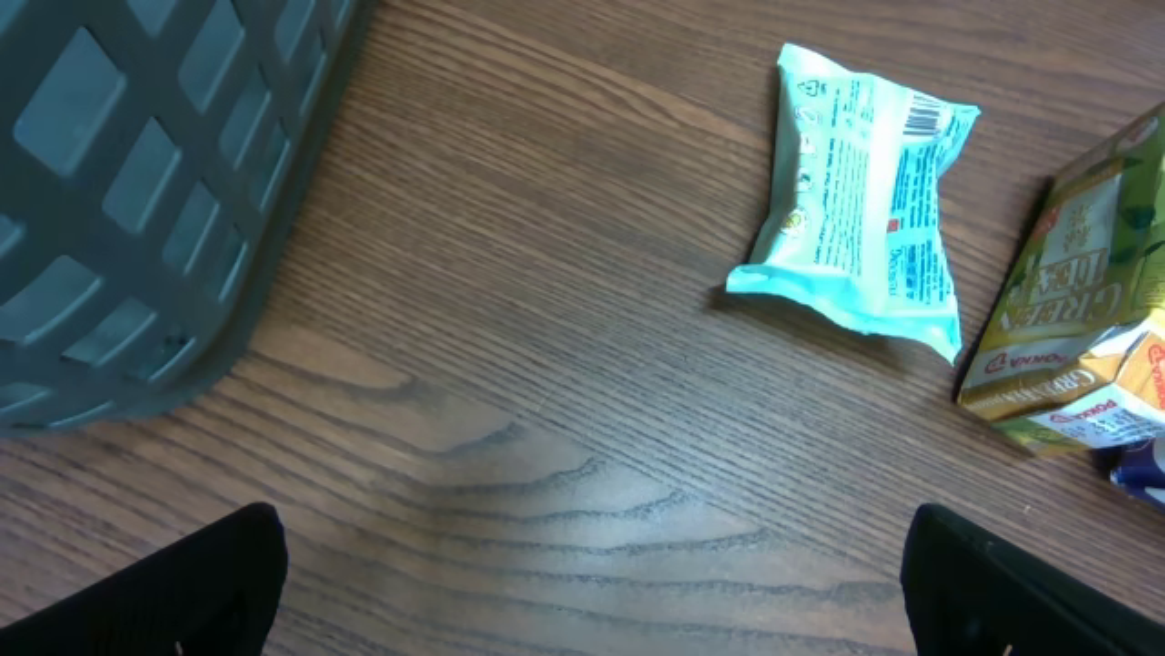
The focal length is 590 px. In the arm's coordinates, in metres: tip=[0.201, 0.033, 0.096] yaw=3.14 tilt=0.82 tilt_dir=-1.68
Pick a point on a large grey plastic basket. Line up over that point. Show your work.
Large grey plastic basket: at (172, 97)
Where the gripper would land: (544, 545)
Offset right in the picture: about -0.086 m
Offset up in the picture: about 0.087 m
Picture right, in the arm's axes = (cos(yaw), sin(yaw)) = (cos(3.14), sin(3.14)) = (-1.000, 0.002)
Picture up, in the arm's axes = (-sin(yaw), cos(yaw)) = (-0.002, -1.000)
Move = offset right * picture right + offset up * picture up = -0.086 * (-1.000, 0.002) + 0.087 * (-0.002, -1.000) = (0.086, -0.087) m
Target = tip + move = (0.201, 0.033) + (0.086, -0.087) = (0.287, -0.054) m
Distance to move = sqrt(0.086^2 + (-0.087)^2) = 0.122 m
Lined up before the move (within 0.02 m)? 0.122 >= 0.02, so no
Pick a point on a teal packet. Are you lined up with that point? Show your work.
Teal packet: at (871, 137)
Where the gripper would land: (544, 545)
Offset right in the picture: about 0.125 m
Offset up in the picture: about 0.153 m
Picture right, in the arm's axes = (cos(yaw), sin(yaw)) = (cos(3.14), sin(3.14)) = (-1.000, 0.002)
Picture up, in the arm's axes = (-sin(yaw), cos(yaw)) = (-0.002, -1.000)
Move = offset right * picture right + offset up * picture up = 0.125 * (-1.000, 0.002) + 0.153 * (-0.002, -1.000) = (-0.125, -0.153) m
Target = tip + move = (0.201, 0.033) + (-0.125, -0.153) = (0.076, -0.120) m
Distance to move = sqrt((-0.125)^2 + (-0.153)^2) = 0.198 m
Lined up (within 0.02 m)? 0.198 >= 0.02, so no
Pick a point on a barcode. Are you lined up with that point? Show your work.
Barcode: at (923, 115)
Where the gripper would land: (544, 545)
Offset right in the picture: about 0.149 m
Offset up in the picture: about 0.166 m
Picture right, in the arm's axes = (cos(yaw), sin(yaw)) = (cos(3.14), sin(3.14)) = (-1.000, 0.002)
Picture up, in the arm's axes = (-sin(yaw), cos(yaw)) = (-0.002, -1.000)
Move = offset right * picture right + offset up * picture up = 0.149 * (-1.000, 0.002) + 0.166 * (-0.002, -1.000) = (-0.149, -0.166) m
Target = tip + move = (0.201, 0.033) + (-0.149, -0.166) = (0.052, -0.133) m
Distance to move = sqrt((-0.149)^2 + (-0.166)^2) = 0.223 m
Lined up (within 0.02 m)? 0.223 >= 0.02, so no
